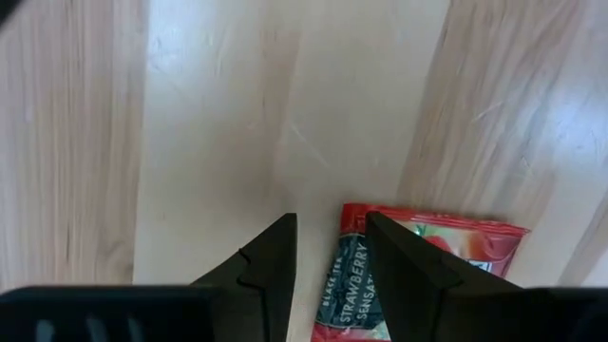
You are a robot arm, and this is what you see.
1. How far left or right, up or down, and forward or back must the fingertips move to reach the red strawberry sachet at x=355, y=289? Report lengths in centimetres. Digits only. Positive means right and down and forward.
[1.0, 2.8, 0.2]
